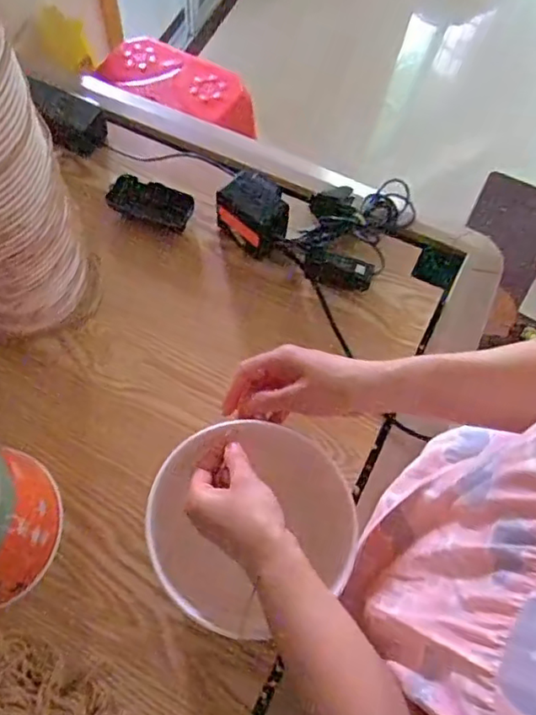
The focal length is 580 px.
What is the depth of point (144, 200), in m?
0.72
